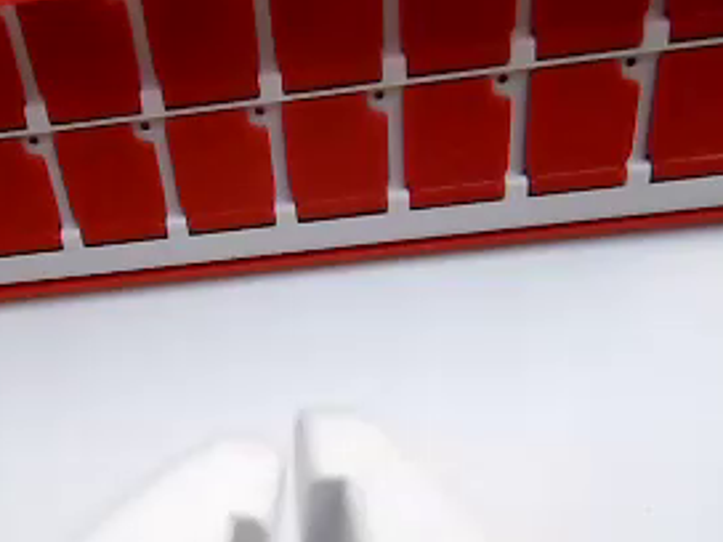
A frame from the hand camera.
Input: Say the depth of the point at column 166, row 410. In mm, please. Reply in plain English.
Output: Around 263 mm.
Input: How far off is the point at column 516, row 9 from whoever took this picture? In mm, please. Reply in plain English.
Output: Roughly 241 mm from the viewpoint.
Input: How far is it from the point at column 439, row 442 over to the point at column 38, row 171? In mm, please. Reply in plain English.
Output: About 135 mm apart.
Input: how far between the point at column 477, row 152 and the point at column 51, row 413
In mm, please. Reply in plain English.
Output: Around 142 mm, point to point.
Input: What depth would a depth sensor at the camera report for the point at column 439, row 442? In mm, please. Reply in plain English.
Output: Around 262 mm.
